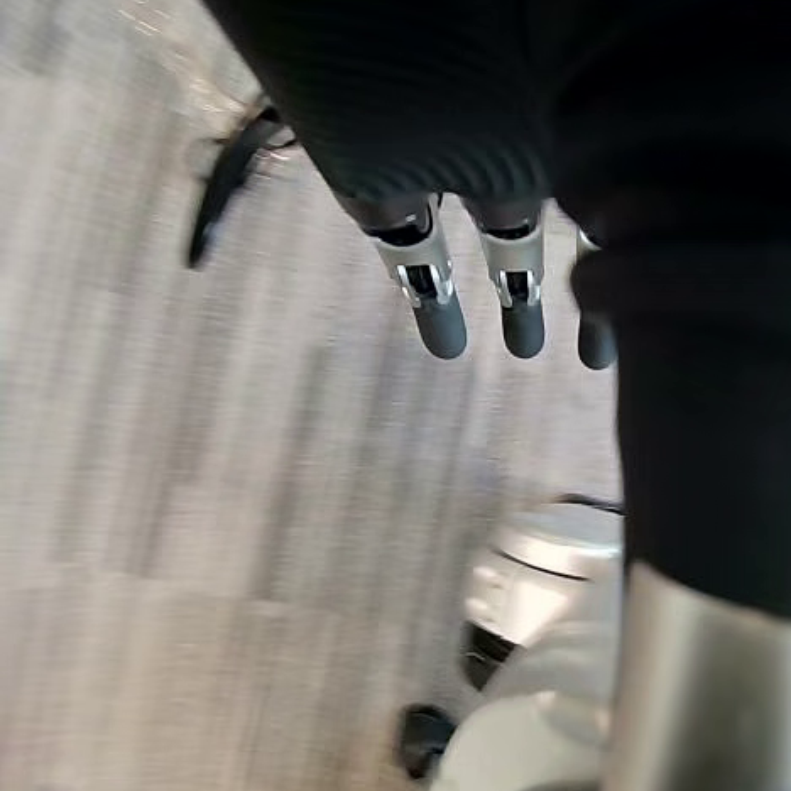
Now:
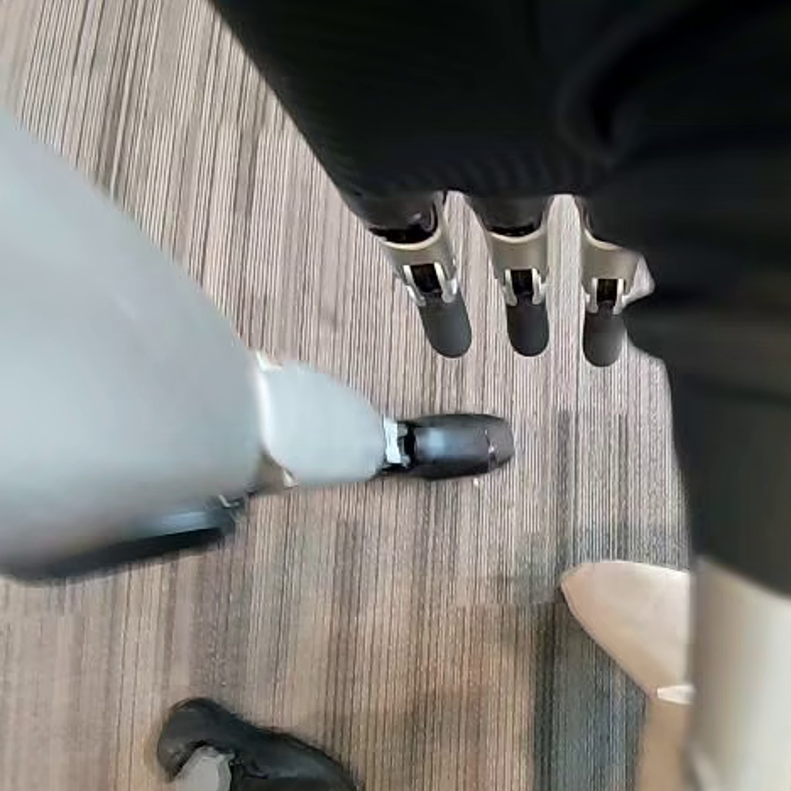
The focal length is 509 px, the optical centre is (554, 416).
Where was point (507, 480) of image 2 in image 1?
hidden
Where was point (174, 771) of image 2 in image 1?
[412, 773]
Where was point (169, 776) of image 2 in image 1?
[405, 776]
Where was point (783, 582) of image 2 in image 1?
on the gripper
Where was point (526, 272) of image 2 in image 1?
on the gripper
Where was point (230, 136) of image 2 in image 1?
hidden
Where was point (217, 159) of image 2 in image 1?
hidden
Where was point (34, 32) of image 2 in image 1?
hidden
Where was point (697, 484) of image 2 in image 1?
on the gripper
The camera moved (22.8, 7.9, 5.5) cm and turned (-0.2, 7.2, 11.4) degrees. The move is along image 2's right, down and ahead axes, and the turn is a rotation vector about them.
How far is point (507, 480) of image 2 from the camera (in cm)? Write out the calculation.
In image 1: hidden, so can't triangulate
Depth by eye ≈ 58.2 cm
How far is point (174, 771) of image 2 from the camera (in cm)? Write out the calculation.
In image 1: (412, 773)
Lens distortion: small
Without the rotation = (412, 773) rotated by (0.2, -7.2, -11.4) degrees = (418, 811)
Parallax in x = 418 − 174 = 244 px
Pixels from centre = 418 − 554 = -136 px
Depth = (focal length × move right − pixels from centre × move ahead) ÷ parallax = (509 × 22.8 − (-136) × 5.5) ÷ 244 = (11605.2 − (-748)) ÷ 244 = 12353.2 ÷ 244 = 50.6 cm
